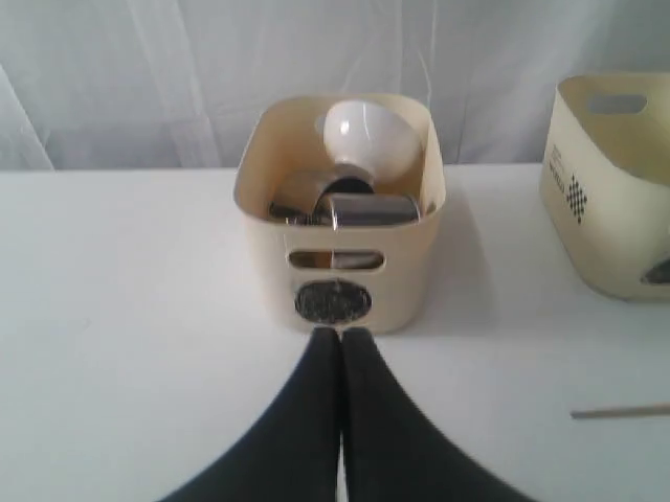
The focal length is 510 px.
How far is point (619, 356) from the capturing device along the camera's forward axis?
46.0cm

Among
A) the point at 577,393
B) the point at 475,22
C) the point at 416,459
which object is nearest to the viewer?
the point at 416,459

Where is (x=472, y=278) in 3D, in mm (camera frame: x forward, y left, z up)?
(543, -147, -54)

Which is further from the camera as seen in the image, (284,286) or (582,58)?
(582,58)

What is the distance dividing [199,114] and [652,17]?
2.005ft

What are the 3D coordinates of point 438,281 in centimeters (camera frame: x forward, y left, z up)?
(54.1, -11.0, -5.7)

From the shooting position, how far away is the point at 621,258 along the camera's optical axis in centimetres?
47.1

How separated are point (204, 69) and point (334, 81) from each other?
179mm

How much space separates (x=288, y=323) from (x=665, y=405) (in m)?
0.320

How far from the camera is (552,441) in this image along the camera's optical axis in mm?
397

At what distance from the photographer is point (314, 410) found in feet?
0.267

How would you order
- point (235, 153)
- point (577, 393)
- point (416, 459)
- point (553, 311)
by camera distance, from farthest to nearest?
point (235, 153) → point (553, 311) → point (577, 393) → point (416, 459)

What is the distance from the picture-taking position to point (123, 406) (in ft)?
1.419

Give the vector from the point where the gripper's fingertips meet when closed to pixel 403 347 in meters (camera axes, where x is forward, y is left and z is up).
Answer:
(0.353, -0.063, -0.078)

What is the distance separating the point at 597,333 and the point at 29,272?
0.585 metres

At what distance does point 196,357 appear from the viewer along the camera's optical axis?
18.54 inches

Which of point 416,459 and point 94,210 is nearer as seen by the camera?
point 416,459

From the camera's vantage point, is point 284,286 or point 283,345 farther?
point 283,345

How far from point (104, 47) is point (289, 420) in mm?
741

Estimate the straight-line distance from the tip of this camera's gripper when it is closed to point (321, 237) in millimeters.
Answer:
268

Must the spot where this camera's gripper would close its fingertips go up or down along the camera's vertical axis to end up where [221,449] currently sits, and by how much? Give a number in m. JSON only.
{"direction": "down", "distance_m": 0.139}

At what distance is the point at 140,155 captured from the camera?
799 millimetres

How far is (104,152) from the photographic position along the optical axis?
2.615 feet

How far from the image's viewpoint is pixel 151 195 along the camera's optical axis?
27.04 inches

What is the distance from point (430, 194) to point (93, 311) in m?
0.353

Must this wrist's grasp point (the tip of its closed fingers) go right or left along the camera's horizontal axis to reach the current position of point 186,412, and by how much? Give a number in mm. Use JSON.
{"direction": "left", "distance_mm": 122}

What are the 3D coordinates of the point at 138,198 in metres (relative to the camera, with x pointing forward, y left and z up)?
(0.681, 0.256, 0.039)
